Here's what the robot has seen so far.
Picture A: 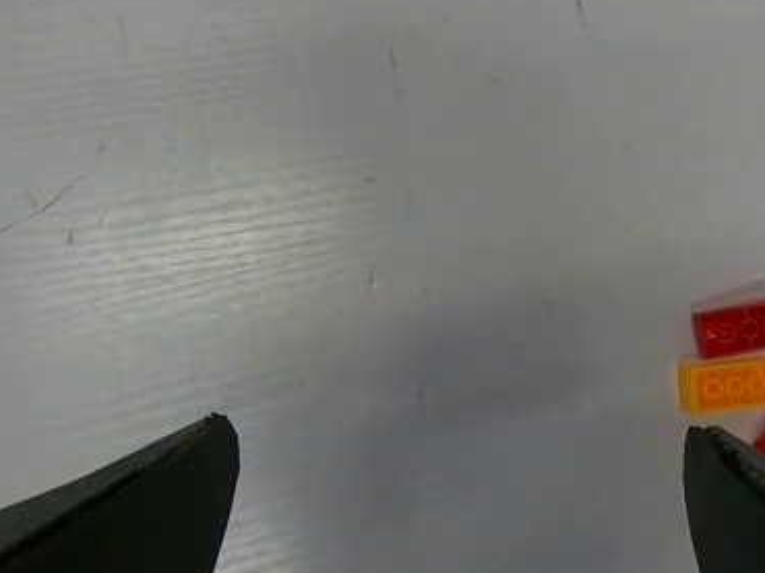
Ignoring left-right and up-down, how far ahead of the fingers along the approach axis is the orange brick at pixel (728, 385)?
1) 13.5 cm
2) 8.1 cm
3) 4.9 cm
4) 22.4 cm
2) 8.1 cm
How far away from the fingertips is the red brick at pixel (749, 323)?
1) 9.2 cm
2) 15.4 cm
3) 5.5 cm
2) 15.4 cm
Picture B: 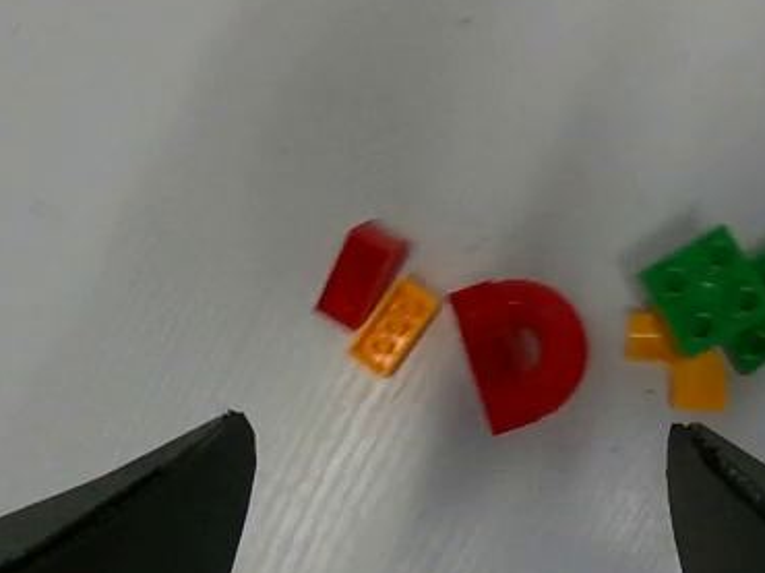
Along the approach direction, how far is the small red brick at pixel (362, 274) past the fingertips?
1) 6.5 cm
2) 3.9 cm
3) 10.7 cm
3) 10.7 cm
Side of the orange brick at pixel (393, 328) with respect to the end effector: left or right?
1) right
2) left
2) left
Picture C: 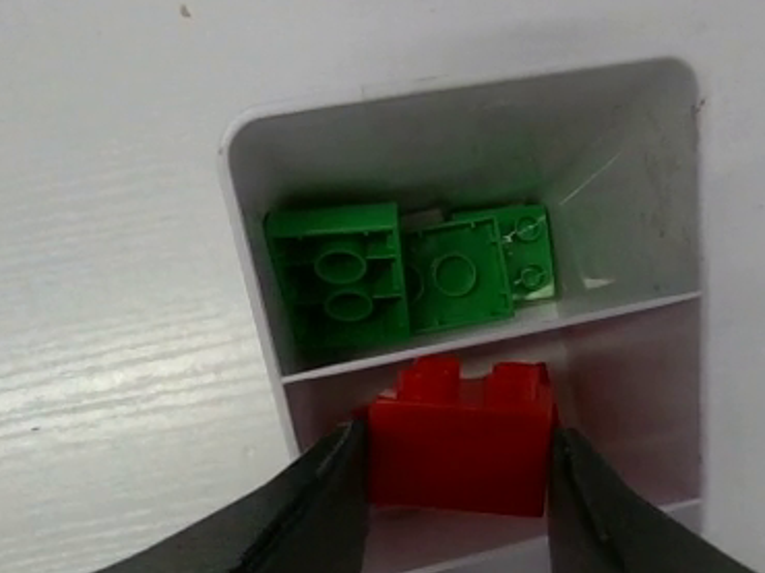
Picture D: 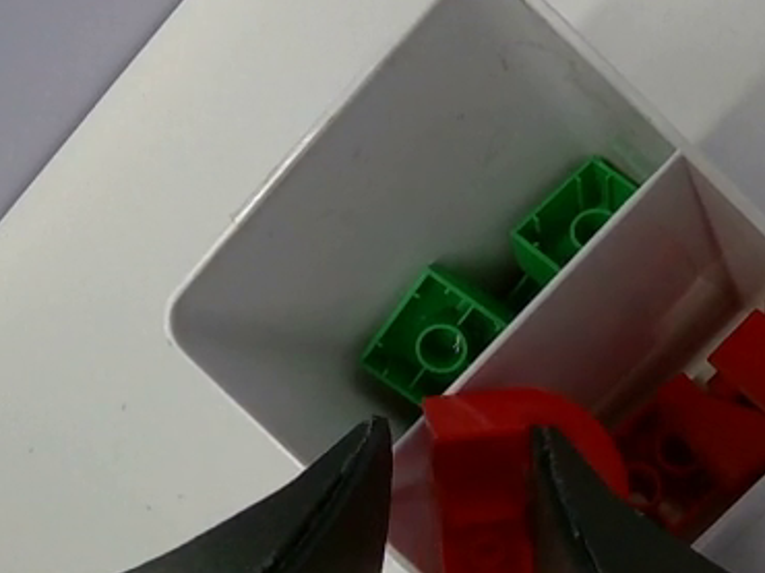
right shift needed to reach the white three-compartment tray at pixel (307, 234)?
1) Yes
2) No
2) No
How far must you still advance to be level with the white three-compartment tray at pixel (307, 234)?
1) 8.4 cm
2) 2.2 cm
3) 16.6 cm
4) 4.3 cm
4) 4.3 cm
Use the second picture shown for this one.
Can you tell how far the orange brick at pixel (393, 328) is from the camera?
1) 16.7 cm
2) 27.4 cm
2) 27.4 cm
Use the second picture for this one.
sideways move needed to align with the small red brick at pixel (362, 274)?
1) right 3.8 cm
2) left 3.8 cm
2) left 3.8 cm
